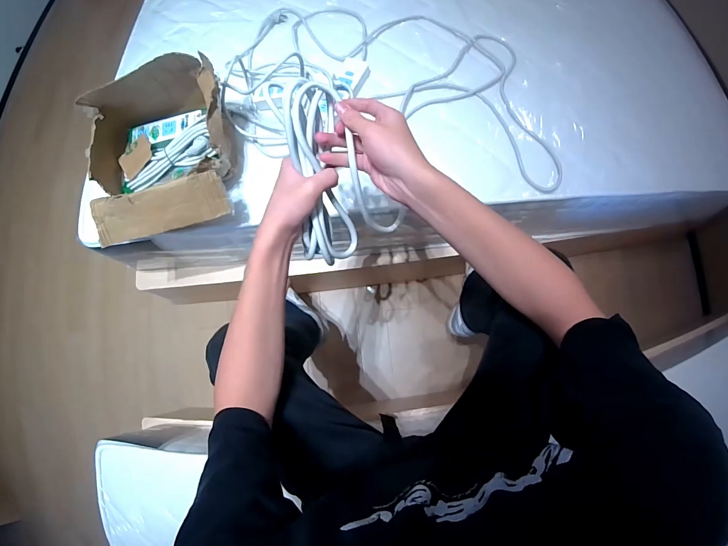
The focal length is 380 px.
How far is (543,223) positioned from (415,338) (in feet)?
1.735

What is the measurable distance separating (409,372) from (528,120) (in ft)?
2.347

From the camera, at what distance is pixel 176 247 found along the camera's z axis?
70.2 cm

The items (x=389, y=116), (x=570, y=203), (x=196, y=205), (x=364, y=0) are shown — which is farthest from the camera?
(x=364, y=0)

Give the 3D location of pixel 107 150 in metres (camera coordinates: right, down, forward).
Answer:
(-0.554, -0.259, 0.663)

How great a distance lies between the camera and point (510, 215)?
0.675 m

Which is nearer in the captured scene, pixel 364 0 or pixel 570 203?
pixel 570 203

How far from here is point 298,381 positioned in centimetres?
49.3

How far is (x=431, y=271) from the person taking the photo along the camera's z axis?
1.109 m

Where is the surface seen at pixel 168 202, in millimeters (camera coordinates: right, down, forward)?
(-323, -113, 567)

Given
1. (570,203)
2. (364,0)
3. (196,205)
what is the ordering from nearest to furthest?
(196,205), (570,203), (364,0)

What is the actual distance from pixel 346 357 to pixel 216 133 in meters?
0.716

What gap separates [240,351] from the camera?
1.266 feet

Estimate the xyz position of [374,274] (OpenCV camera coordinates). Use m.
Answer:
(0.030, 0.003, 1.108)

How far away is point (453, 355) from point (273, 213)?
80.0 cm

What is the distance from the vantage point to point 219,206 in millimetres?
588

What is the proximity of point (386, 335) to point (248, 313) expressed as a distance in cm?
73.6

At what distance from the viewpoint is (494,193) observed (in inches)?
26.64

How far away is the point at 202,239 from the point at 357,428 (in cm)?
45.4

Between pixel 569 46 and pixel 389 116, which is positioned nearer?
pixel 389 116

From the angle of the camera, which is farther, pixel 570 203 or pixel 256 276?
pixel 570 203

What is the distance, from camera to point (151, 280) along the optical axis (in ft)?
2.859

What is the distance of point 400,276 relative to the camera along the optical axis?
1.123 meters
